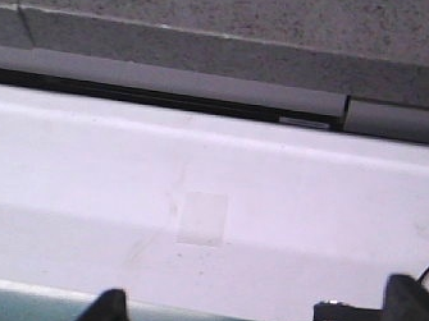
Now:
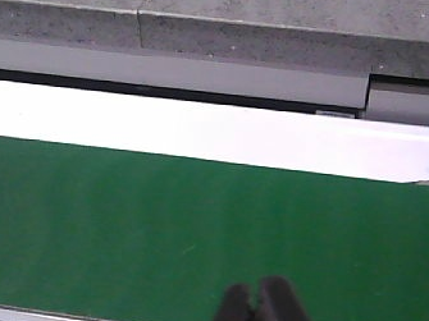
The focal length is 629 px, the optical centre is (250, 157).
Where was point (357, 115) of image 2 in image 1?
[334, 125]
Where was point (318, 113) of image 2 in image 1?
[281, 121]
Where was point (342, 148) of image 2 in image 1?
[308, 191]
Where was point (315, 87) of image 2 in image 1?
[277, 98]
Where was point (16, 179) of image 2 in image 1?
out of view
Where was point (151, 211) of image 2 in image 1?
out of view
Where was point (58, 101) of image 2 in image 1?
out of view
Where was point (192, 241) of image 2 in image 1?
out of view
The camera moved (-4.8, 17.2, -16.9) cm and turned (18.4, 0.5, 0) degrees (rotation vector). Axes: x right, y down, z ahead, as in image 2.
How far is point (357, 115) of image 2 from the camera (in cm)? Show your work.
Match in image 1: (334, 125)
Lens distortion: small
Corrected for the turn = (334, 125) rotated by (-18.4, -0.5, 0) degrees = (331, 331)
Shift in y = 331 − 115 = 216 px
Pixels from centre = 331 − 157 = 174 px
Depth = (focal length × move down − pixels from centre × move ahead) / shift = (629 × 17.2 − 174 × (-16.9)) / 216 = (10818.8 − (-2940.6)) / 216 = 13759.4 / 216 = 63.7 cm
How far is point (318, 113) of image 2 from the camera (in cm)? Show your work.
Match in image 1: (281, 121)
Lens distortion: small
Corrected for the turn = (281, 121) rotated by (-18.4, -0.5, 0) degrees = (276, 327)
Shift in y = 327 − 113 = 214 px
Pixels from centre = 327 − 157 = 170 px
Depth = (focal length × move down − pixels from centre × move ahead) / shift = (629 × 17.2 − 170 × (-16.9)) / 214 = (10818.8 − (-2873)) / 214 = 13691.8 / 214 = 64.0 cm
